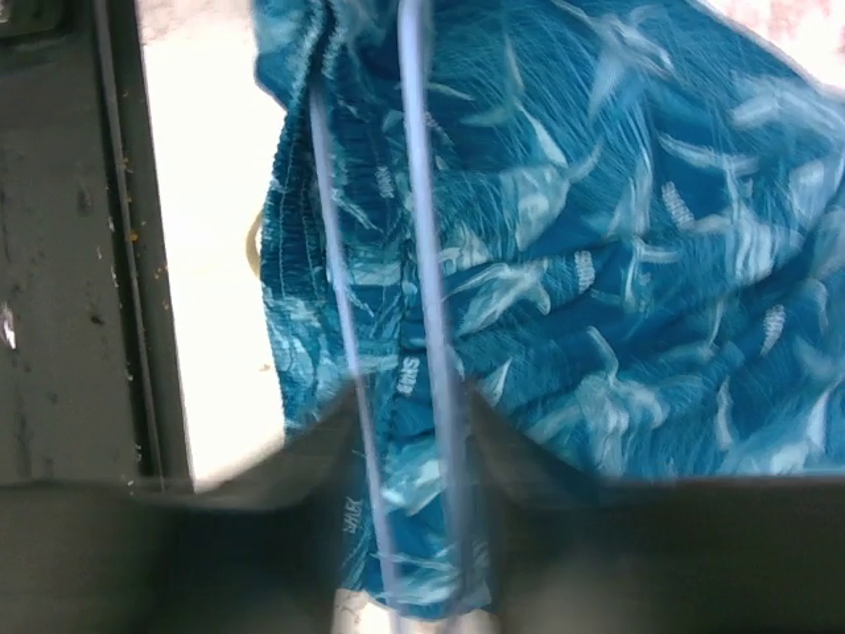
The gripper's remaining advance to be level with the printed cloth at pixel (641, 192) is 5.4 inches.
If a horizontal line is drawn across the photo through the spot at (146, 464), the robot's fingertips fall above it.
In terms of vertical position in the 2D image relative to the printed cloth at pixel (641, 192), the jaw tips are further down.
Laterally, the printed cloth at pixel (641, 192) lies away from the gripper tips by 4.5 inches right.
